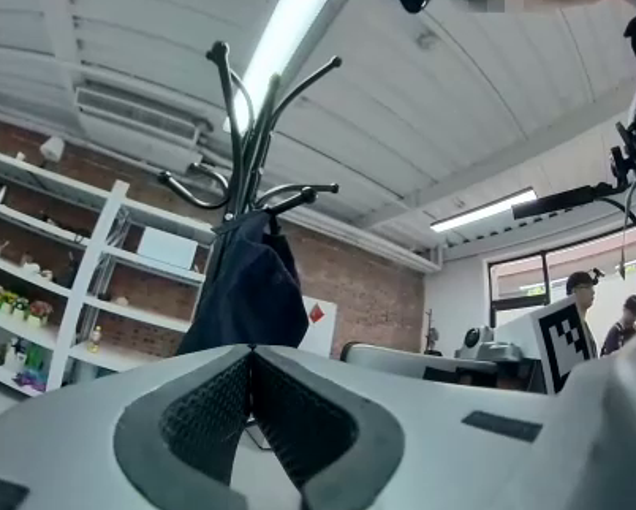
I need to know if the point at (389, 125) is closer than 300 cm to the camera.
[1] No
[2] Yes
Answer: [2] Yes
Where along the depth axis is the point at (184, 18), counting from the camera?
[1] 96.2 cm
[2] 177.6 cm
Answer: [1] 96.2 cm
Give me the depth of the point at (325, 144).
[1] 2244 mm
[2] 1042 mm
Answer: [1] 2244 mm
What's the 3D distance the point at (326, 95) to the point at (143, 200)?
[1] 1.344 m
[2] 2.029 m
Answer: [2] 2.029 m
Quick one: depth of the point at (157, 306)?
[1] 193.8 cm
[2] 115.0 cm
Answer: [1] 193.8 cm
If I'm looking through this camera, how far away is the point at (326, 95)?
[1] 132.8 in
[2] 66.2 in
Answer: [2] 66.2 in
